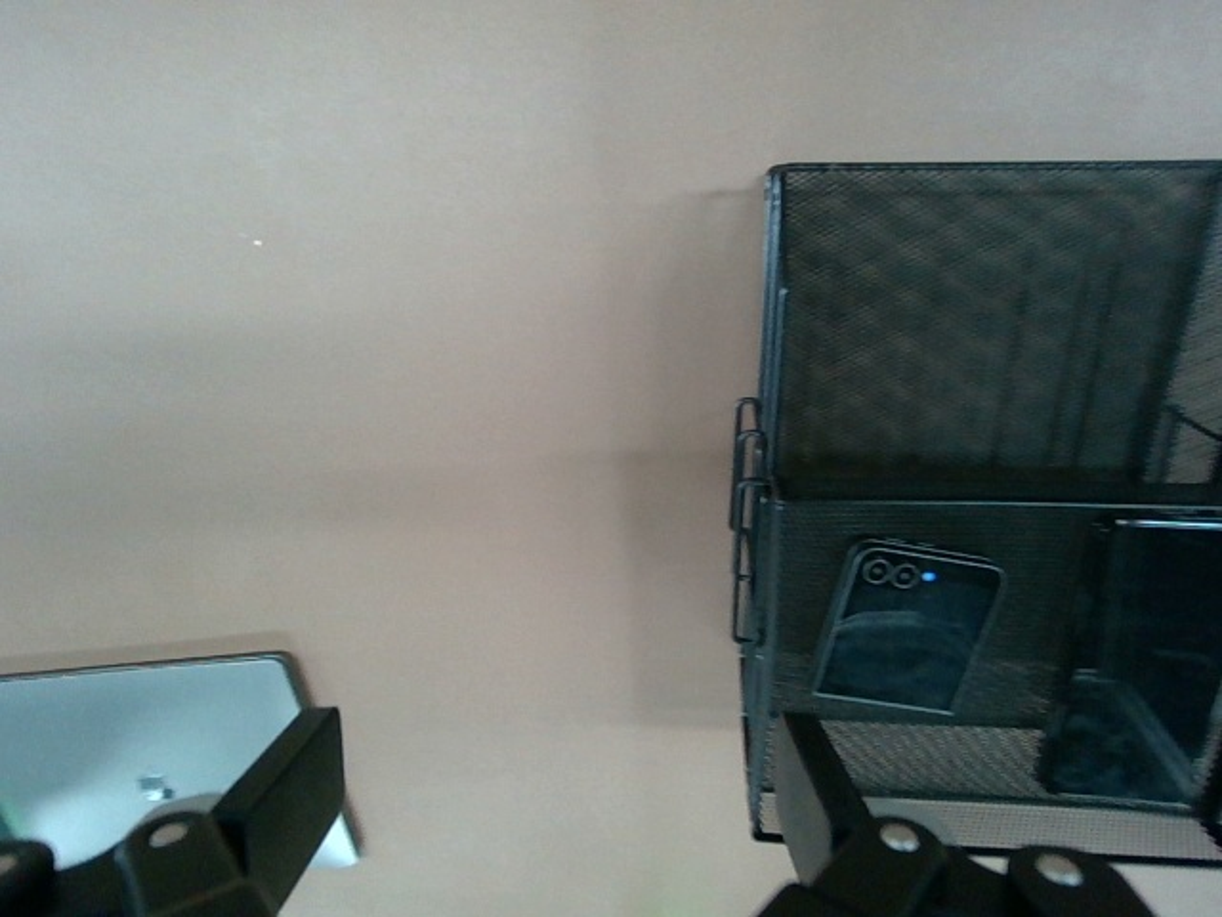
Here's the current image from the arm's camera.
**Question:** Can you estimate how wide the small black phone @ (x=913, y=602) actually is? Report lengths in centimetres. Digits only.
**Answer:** 7.5

